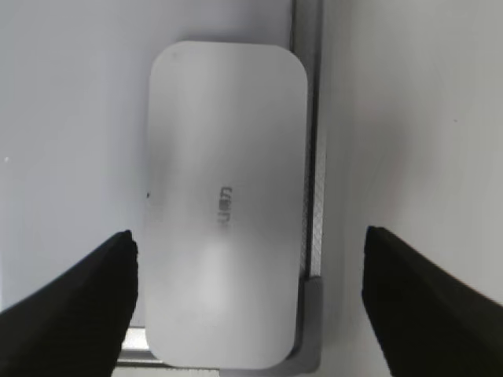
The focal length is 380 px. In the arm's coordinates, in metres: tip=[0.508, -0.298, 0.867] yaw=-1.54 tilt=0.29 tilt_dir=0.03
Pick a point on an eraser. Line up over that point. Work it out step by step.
Eraser: at (224, 204)
Spot straight below the gripper: (247, 227)
Offset right in the image ≈ -0.009 m
Offset up in the image ≈ 0.009 m
Image right, in the arm's axes = (cos(yaw), sin(yaw)) = (cos(-1.54), sin(-1.54)) = (0.031, -1.000)
Image up, in the arm's axes = (-sin(yaw), cos(yaw)) = (1.000, 0.031)
Move = offset right × image right + offset up × image up = -0.009 × (0.031, -1.000) + 0.009 × (1.000, 0.031) = (0.009, 0.009) m
Target = tip + move = (0.508, -0.298) + (0.009, 0.009) = (0.517, -0.289) m
Length of the move = √(0.009² + 0.009²) = 0.013 m
Lined up before the move (within 0.02 m)? 0.013 < 0.02, so yes
